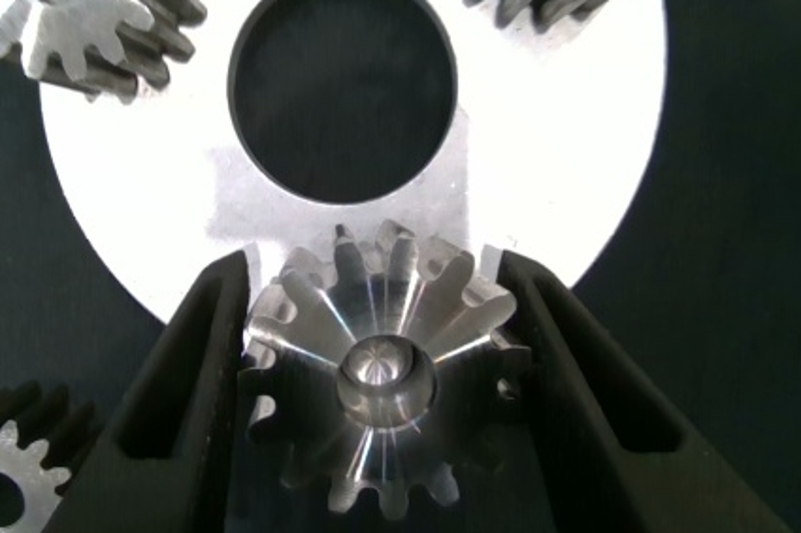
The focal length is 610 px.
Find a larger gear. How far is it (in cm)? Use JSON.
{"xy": [389, 362], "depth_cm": 10.2}
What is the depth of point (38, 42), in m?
0.103
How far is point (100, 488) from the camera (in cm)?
7.2
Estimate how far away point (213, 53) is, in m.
0.130
